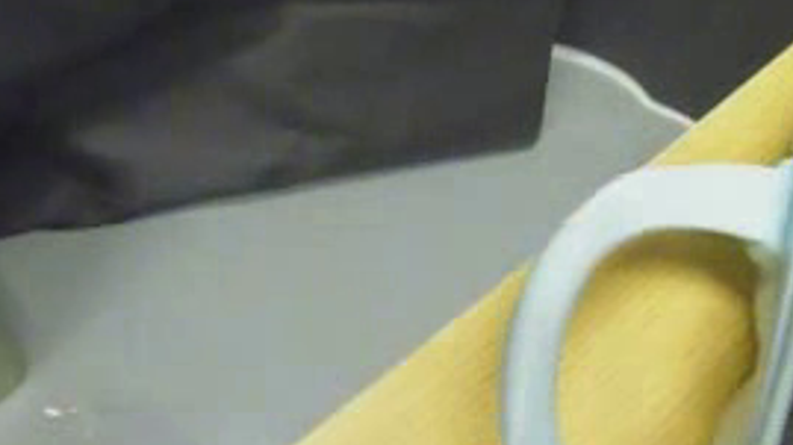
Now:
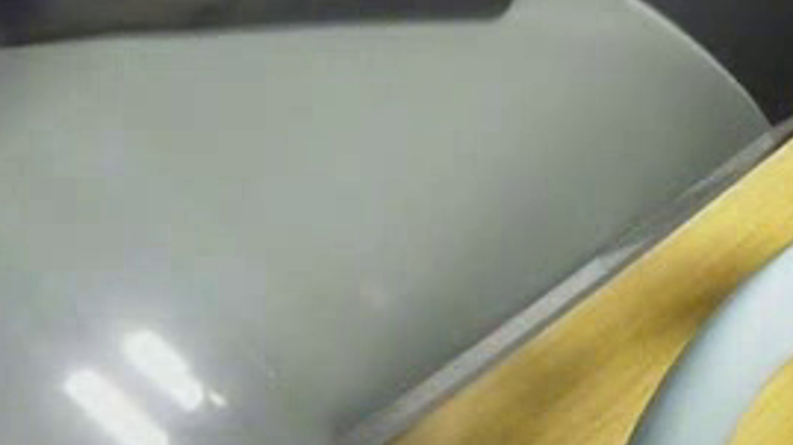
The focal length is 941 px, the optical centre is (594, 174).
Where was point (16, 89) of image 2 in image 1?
[118, 261]
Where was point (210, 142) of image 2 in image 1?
[297, 284]
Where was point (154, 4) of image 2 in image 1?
[226, 168]
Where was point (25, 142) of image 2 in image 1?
[130, 302]
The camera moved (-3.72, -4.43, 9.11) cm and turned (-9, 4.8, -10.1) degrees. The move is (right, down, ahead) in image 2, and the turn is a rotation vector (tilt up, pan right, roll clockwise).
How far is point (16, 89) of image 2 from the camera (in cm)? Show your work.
Same point in image 1: (118, 261)
Lens distortion: too large to triangulate
Depth by eye: about 73.8 cm
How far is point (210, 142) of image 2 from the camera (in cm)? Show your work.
Same point in image 1: (297, 284)
Lens distortion: too large to triangulate
Depth by eye: about 80.9 cm
